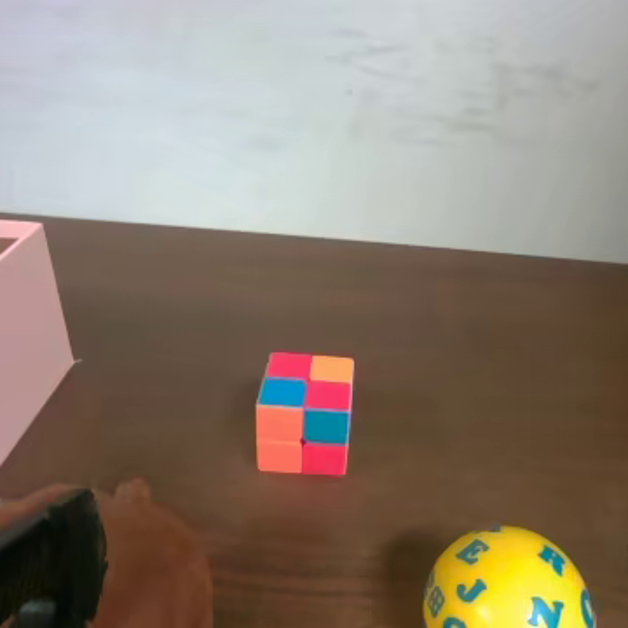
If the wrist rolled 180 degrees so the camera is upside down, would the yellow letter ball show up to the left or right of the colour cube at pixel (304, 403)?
left
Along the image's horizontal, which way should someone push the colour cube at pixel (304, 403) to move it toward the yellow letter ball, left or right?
right
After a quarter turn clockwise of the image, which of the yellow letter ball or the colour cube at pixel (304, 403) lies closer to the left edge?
the yellow letter ball
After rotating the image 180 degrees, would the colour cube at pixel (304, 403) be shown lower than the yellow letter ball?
yes
